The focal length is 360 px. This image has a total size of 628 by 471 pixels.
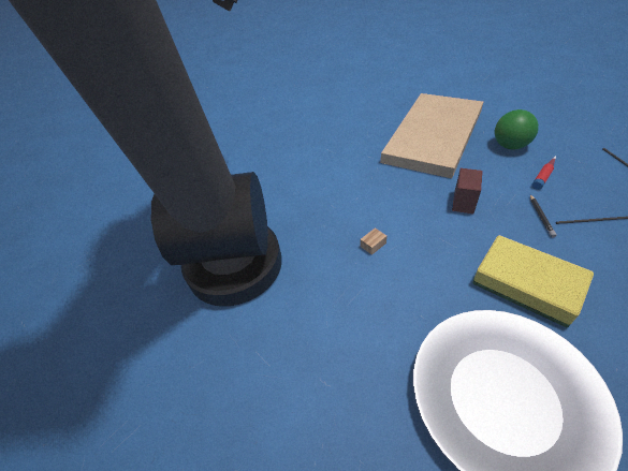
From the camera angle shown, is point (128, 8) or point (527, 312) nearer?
point (128, 8)

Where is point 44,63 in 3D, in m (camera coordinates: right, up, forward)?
(-0.928, 0.591, 1.224)

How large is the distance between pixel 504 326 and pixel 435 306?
77 millimetres

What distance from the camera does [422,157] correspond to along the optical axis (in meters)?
0.616

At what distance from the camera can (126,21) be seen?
0.218m

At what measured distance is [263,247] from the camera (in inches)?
17.51

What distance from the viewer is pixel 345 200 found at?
595 millimetres

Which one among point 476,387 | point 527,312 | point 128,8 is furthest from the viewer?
point 527,312

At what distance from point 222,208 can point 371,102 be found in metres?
0.554

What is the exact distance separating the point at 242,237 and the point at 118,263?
0.267m

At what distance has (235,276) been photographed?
0.465 meters

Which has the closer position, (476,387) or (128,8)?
(128,8)

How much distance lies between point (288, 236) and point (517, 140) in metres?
0.419

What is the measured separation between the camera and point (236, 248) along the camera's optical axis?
41.4cm

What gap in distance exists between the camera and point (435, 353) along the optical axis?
15.32 inches

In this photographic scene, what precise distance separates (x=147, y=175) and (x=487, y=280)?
398 mm

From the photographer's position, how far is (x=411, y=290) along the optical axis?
46.4cm

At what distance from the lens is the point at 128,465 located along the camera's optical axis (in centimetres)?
35.9

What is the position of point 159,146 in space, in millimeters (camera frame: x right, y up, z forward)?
(-126, 73, 291)

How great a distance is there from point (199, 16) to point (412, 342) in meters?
1.525

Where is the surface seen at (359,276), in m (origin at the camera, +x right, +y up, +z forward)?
(0.061, -0.056, 0.488)

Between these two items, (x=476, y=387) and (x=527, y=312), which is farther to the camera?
(x=527, y=312)

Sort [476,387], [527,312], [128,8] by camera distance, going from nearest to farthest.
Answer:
1. [128,8]
2. [476,387]
3. [527,312]
